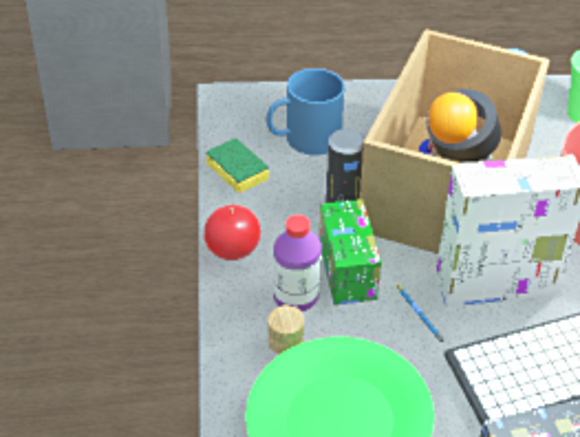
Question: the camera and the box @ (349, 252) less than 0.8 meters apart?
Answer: Nope.

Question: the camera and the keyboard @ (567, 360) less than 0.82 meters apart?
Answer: Nope.

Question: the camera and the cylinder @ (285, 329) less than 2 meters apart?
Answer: Yep.

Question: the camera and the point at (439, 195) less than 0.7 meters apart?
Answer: Nope.

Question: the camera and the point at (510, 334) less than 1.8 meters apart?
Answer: Yep.

